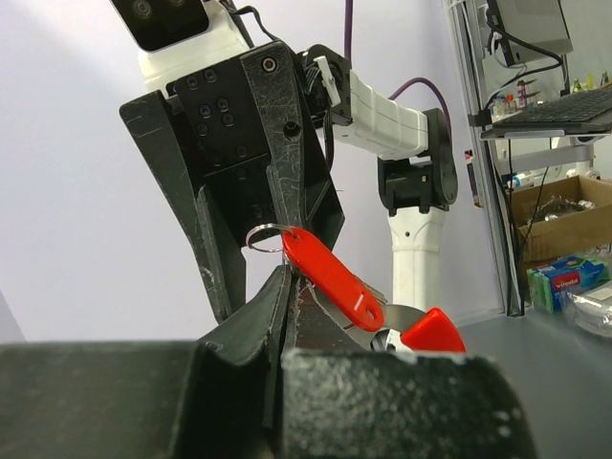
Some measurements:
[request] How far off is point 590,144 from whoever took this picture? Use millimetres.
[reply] Estimated at 649 millimetres.
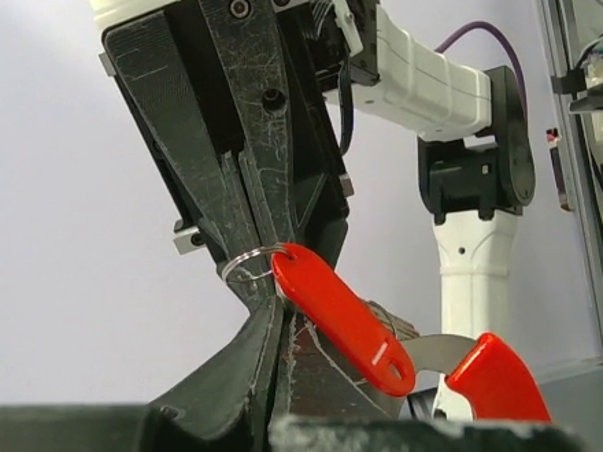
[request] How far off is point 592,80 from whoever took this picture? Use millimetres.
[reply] Estimated at 670 millimetres.
